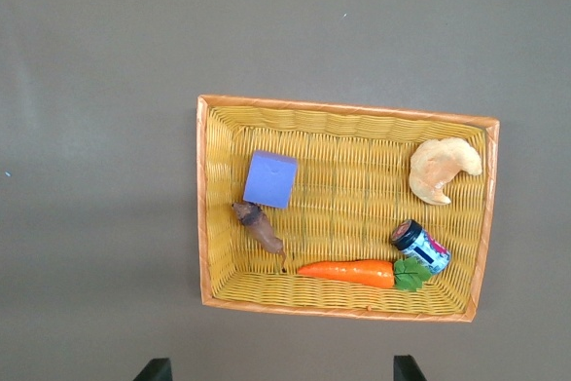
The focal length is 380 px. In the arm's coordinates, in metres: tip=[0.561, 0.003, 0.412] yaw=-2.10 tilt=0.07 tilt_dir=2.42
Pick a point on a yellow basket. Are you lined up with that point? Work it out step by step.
Yellow basket: pixel (202, 205)
Spot straight below the gripper: (303, 214)
Offset right in the image ~ -0.129 m
Offset up in the image ~ 0.025 m
Image right, in the arm's axes = (cos(yaw), sin(yaw)) = (cos(-2.10), sin(-2.10)) = (-0.505, -0.863)
Image up, in the arm's axes = (-sin(yaw), cos(yaw)) = (0.863, -0.505)
Move = offset right * image right + offset up * image up = -0.129 * (-0.505, -0.863) + 0.025 * (0.863, -0.505) = (0.087, 0.099) m
Goal = tip + move = (0.561, 0.003) + (0.087, 0.099) = (0.648, 0.102) m
Distance to move = sqrt(0.087**2 + 0.099**2) = 0.132 m
Lined up (within 0.02 m)? 0.132 >= 0.02, so no
